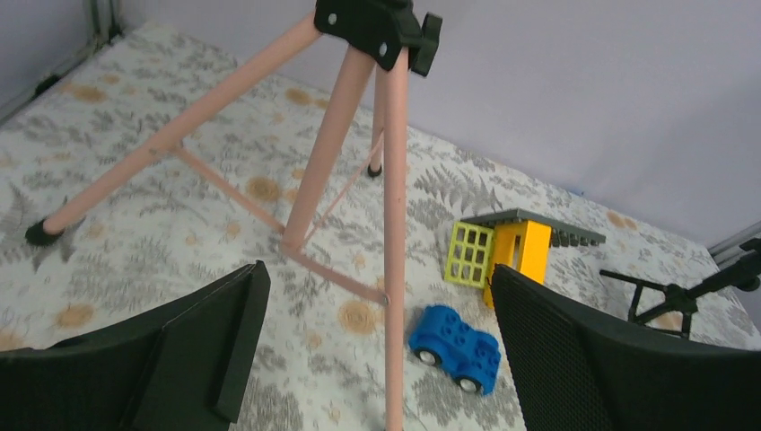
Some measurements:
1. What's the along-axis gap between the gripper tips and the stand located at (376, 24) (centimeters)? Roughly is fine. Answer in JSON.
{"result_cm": 12}
